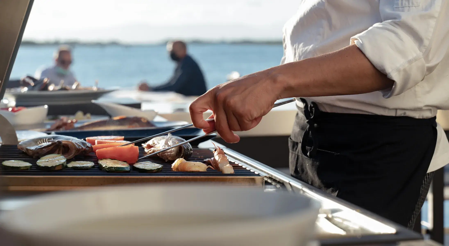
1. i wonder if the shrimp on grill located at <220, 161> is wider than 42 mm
No.
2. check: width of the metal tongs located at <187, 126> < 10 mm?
No.
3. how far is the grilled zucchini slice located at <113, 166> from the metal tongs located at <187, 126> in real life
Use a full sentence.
The real-world distance between the metal tongs located at <187, 126> and the grilled zucchini slice located at <113, 166> is approximately 218 mm.
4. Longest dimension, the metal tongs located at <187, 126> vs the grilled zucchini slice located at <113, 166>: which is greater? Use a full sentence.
Comparing the real dimensions of the metal tongs located at <187, 126> and the grilled zucchini slice located at <113, 166>, the bigger is the metal tongs.
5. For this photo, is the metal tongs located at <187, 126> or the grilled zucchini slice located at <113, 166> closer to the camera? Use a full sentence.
Comparing the metal tongs located at <187, 126> with the grilled zucchini slice located at <113, 166>, the nearer to the camera is the grilled zucchini slice.
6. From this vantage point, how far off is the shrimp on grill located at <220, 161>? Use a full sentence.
The estimated depth of the shrimp on grill located at <220, 161> from the camera is 1098 mm.
